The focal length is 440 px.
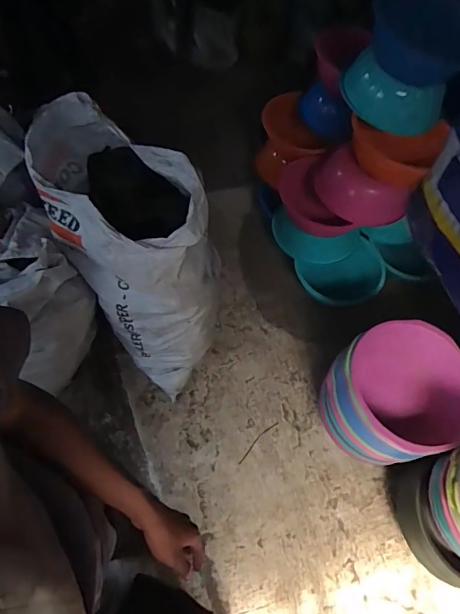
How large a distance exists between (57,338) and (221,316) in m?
0.71

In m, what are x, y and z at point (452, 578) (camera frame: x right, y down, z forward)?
(0.633, 0.773, 1.254)

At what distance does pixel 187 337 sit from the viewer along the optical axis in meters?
1.30

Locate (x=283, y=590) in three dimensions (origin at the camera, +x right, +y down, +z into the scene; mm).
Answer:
(160, 853, 1323)

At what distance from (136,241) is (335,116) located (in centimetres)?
107.7

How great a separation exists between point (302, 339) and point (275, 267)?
0.31 meters

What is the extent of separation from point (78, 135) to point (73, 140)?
0.055 ft

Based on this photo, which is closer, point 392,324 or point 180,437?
point 392,324

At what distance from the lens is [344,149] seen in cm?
153.4

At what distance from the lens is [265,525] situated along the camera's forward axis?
55.57 inches

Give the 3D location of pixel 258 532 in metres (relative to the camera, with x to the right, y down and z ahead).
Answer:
(0.089, 0.717, 1.400)

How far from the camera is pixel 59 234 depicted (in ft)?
3.62

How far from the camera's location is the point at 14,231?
110.3cm

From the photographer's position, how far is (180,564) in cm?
63.0

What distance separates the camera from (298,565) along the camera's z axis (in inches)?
53.52

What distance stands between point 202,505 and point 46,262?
2.961ft

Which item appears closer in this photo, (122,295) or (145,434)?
(122,295)

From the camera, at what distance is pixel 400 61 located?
4.417 feet

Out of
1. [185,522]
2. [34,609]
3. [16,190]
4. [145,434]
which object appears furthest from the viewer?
[145,434]

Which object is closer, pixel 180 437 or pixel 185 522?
pixel 185 522

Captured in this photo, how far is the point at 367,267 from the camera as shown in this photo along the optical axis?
1658 mm

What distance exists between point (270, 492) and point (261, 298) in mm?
714

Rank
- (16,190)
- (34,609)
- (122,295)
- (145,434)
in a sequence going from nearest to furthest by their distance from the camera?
1. (34,609)
2. (122,295)
3. (16,190)
4. (145,434)
